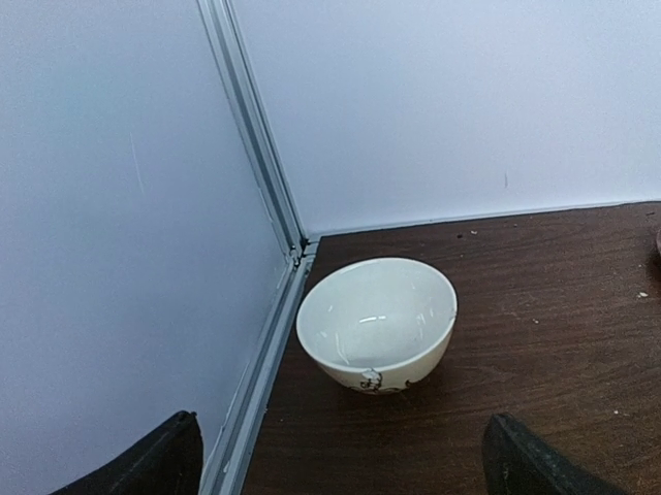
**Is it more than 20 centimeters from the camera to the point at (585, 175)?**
yes

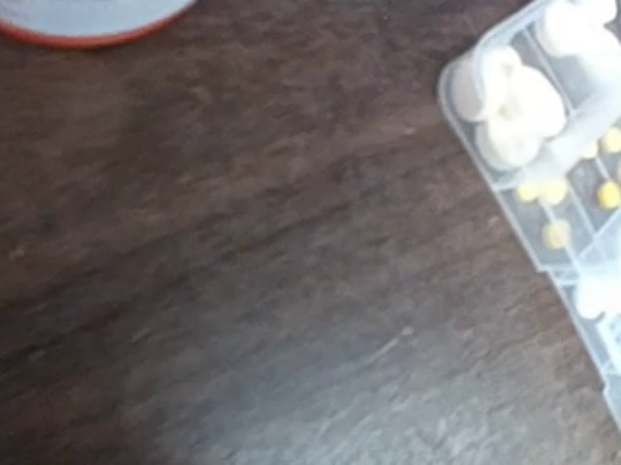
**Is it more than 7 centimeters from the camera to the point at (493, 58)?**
yes

